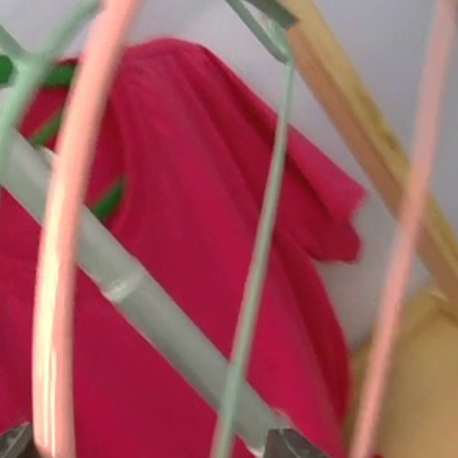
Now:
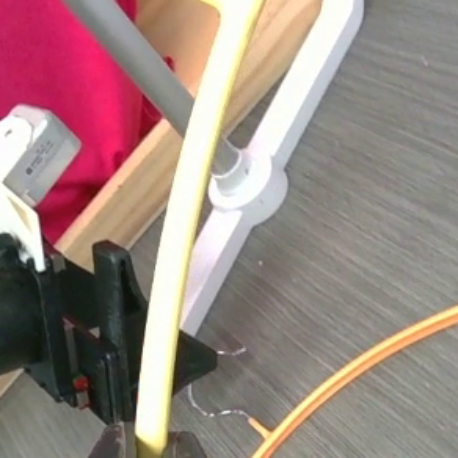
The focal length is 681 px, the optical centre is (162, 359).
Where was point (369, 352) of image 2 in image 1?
out of view
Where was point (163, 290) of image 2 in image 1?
moved
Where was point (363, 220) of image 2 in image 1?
out of view
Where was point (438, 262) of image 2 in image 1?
out of view
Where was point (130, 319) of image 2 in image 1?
out of view
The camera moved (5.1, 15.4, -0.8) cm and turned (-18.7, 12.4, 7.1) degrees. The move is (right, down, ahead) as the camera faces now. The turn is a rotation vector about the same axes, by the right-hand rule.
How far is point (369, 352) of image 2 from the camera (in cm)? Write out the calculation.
In image 1: out of view, so can't triangulate
Depth ~ 42.0 cm
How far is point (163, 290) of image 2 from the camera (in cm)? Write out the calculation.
In image 1: it moved, so can't triangulate
Depth ~ 12.7 cm
